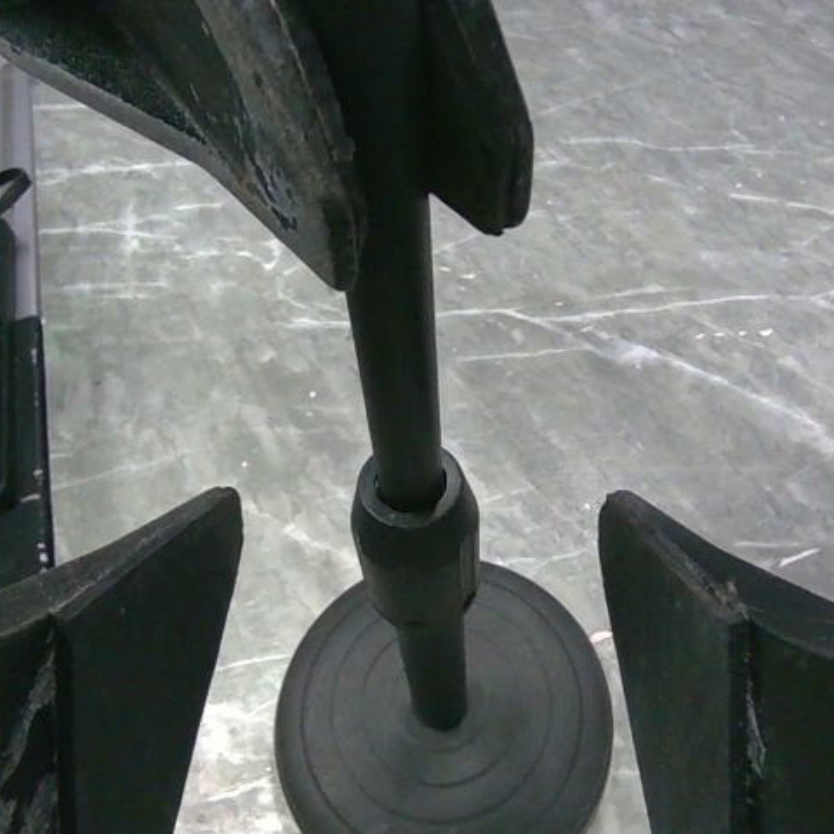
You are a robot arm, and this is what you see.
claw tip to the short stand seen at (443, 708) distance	100mm.
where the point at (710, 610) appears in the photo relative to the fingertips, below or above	Below.
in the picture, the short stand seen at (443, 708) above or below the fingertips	Below.
